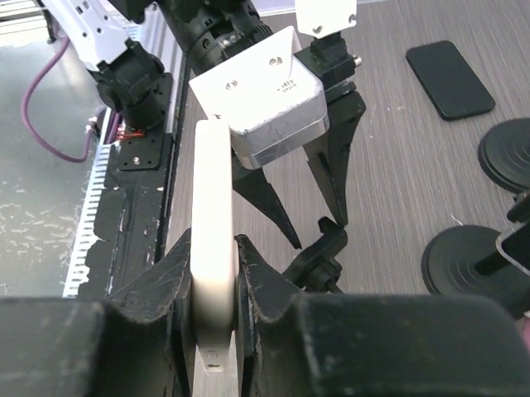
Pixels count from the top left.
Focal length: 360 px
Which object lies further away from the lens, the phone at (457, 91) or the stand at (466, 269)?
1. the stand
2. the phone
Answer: 2
